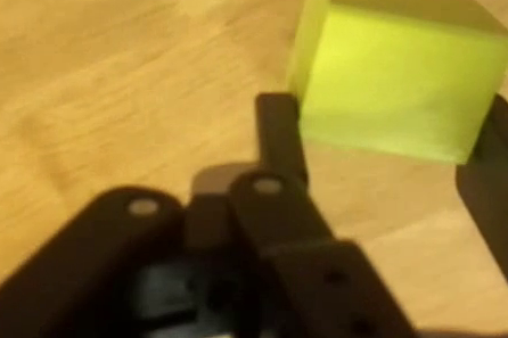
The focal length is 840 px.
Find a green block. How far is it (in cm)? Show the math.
Location: (401, 50)
Opposite edges: (292, 51), (498, 88)
Apparent size = √((498 − 292)² + (88 − 51)²) = 209 px
Physical size ≈ 3.9 cm
Depth = focal length × physical size / apparent size = 840 × 3.9 / 209 = 15.7 cm
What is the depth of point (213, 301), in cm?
12.0
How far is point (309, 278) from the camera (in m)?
0.10
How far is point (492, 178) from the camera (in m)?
0.15
